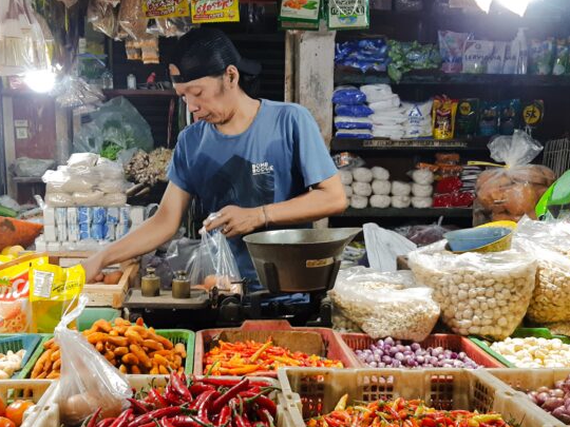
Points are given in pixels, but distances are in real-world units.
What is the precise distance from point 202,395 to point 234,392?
0.10 metres

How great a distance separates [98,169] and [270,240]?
253cm

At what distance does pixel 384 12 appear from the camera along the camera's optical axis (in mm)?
5649

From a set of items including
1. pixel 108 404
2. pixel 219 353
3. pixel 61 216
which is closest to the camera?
pixel 108 404

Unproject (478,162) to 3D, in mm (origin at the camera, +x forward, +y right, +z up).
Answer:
(5037, 1624, 424)

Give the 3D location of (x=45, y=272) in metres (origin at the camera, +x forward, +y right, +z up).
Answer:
(2.65, -1.09, -0.27)

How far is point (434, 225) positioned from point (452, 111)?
1.02 metres

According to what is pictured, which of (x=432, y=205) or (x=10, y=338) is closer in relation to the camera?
(x=10, y=338)

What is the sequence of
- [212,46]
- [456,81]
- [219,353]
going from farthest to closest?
[456,81], [212,46], [219,353]

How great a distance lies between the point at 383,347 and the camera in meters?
2.48

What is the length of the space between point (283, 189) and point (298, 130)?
1.09ft

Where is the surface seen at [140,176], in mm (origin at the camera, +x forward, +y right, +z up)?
(5468, -1348, 345)

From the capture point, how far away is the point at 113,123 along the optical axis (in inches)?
228

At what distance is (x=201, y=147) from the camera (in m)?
3.29

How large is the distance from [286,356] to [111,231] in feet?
8.31

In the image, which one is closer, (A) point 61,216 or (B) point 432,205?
(A) point 61,216

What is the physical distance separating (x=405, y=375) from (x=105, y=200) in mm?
3089

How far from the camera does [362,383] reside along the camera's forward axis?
1.97 m

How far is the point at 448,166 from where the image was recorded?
5.33 meters

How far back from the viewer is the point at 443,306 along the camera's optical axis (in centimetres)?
262

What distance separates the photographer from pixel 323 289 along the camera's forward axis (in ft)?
7.48

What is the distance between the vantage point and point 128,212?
4.47 m

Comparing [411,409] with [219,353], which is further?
[219,353]
